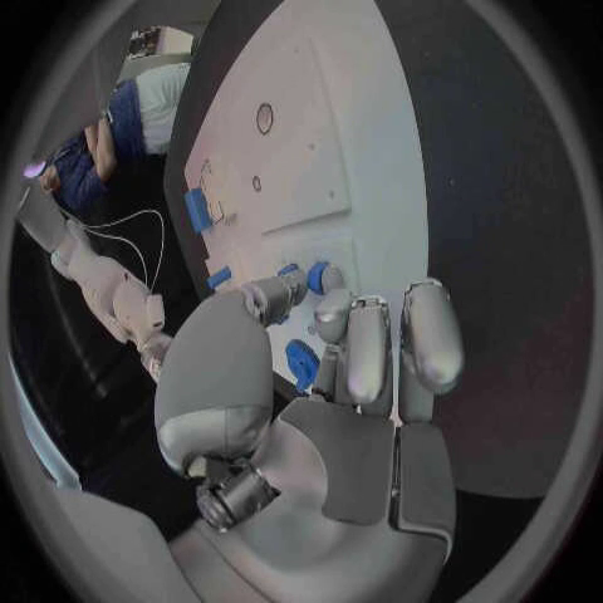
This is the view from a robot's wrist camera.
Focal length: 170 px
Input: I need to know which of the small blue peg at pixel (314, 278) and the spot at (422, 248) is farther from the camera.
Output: small blue peg at pixel (314, 278)
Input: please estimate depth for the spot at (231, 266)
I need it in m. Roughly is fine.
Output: 0.26
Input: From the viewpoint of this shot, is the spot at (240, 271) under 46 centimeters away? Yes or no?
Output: yes
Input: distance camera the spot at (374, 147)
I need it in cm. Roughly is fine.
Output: 8
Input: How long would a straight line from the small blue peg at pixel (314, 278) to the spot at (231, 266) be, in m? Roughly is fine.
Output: 0.18
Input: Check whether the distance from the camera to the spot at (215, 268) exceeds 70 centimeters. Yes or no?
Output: no
